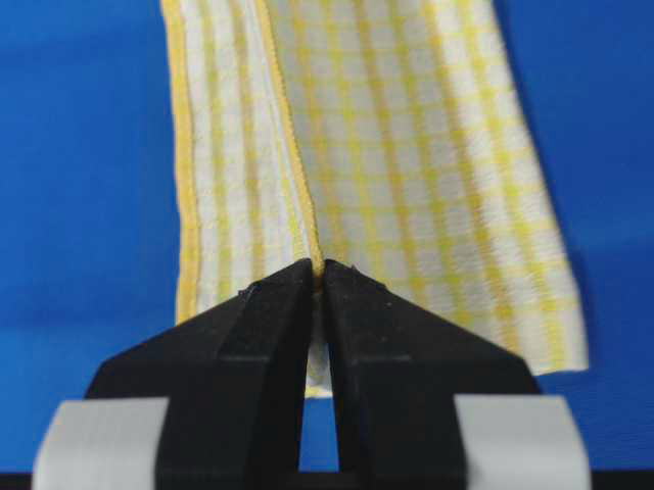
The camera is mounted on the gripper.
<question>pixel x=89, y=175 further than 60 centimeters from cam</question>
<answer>nope</answer>
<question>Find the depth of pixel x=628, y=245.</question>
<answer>21.0 centimeters</answer>
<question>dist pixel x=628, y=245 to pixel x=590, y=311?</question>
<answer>2.5 centimeters</answer>
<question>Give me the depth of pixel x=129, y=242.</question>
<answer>25.7 centimeters</answer>
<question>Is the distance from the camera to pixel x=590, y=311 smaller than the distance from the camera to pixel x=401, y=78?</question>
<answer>yep</answer>
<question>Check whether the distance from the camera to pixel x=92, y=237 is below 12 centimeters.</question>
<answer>nope</answer>
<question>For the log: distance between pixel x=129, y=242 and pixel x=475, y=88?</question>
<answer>14.2 centimeters</answer>
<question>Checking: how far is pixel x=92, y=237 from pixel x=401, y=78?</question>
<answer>13.4 centimeters</answer>
